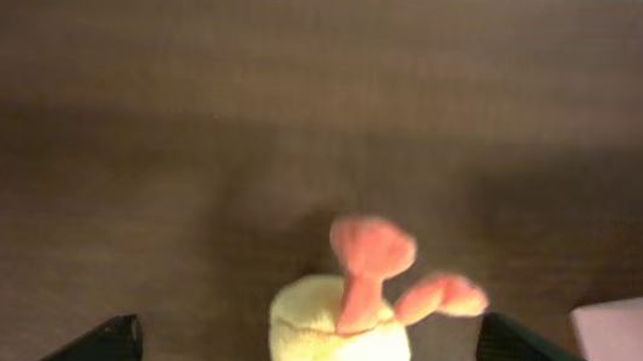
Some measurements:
Q: What's the distance from my viewpoint to the spot at (258, 182) (centimeters)? Format: JSON
A: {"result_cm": 25.1}
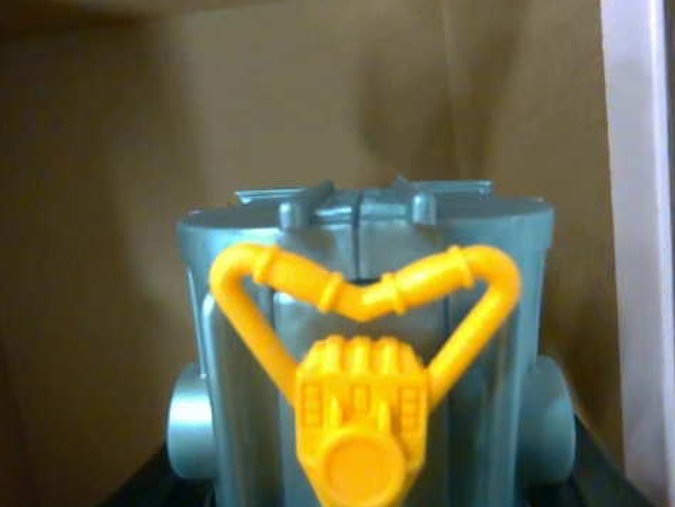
Q: What's the distance from my viewpoint to the spot at (62, 355) (centimeters)? Format: JSON
A: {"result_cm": 18.1}
